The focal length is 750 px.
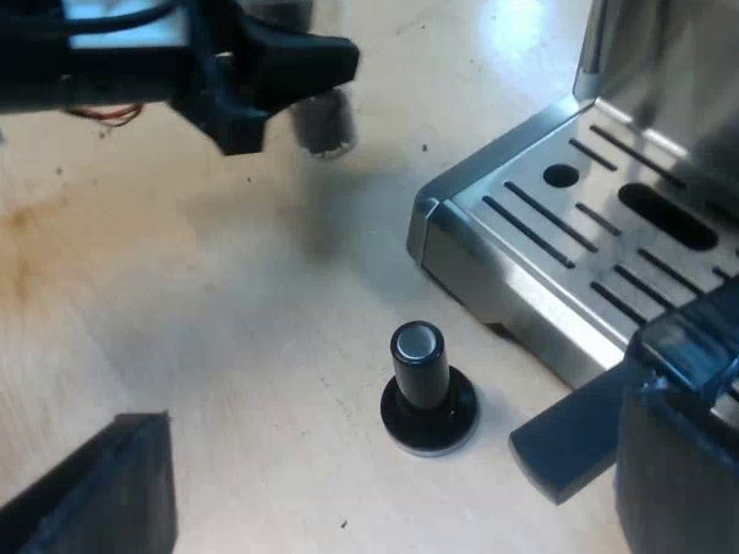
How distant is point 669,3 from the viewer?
0.352 m

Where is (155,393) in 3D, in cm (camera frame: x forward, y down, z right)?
(42.4, 6.6, -12.0)

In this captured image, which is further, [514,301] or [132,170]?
[132,170]

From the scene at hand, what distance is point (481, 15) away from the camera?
0.598 m

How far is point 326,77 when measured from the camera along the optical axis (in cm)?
39.2

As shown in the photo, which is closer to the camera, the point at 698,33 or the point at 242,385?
the point at 698,33

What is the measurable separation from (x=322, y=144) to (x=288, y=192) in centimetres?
7.1

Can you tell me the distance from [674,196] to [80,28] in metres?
0.293

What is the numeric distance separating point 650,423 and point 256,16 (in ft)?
1.143

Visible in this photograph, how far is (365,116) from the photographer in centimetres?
54.4

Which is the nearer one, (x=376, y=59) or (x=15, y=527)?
(x=15, y=527)

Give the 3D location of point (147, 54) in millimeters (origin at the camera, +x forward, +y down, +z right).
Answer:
(340, -100, -99)

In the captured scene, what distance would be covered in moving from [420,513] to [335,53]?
23.3 cm

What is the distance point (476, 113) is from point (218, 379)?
25.9cm

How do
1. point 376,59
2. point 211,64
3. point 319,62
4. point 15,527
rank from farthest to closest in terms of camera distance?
1. point 376,59
2. point 319,62
3. point 211,64
4. point 15,527

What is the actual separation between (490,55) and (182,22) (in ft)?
0.935

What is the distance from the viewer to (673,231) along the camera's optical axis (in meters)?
0.371

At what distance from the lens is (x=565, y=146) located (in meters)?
0.417

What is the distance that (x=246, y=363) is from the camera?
427mm

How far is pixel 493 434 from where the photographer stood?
1.237 ft

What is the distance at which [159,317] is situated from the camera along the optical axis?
1.502 ft

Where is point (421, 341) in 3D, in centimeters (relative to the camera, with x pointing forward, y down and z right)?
(33.6, 2.9, 2.3)

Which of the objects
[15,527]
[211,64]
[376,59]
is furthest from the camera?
[376,59]
